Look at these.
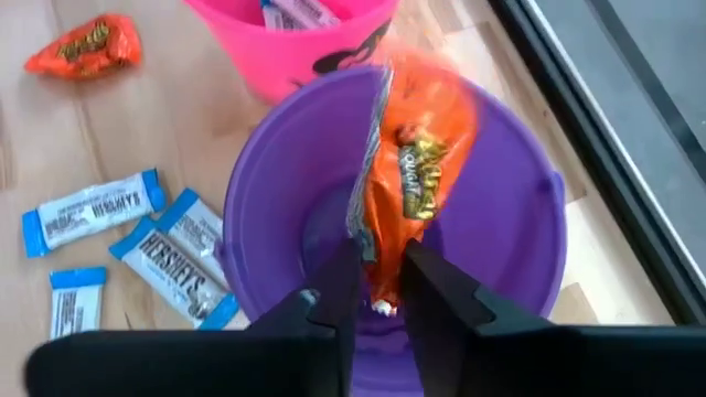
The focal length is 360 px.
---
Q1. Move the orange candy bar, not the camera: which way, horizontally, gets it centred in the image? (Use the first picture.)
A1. right

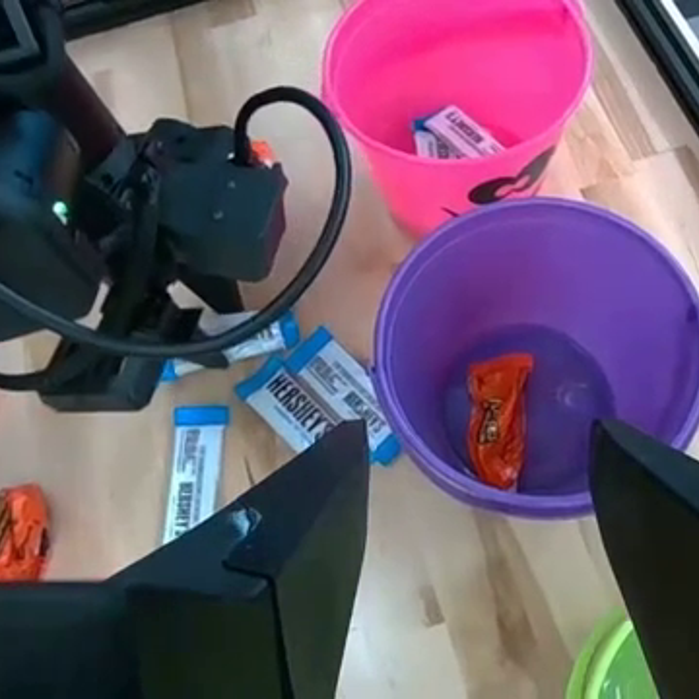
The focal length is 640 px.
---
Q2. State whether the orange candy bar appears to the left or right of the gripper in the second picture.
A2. right

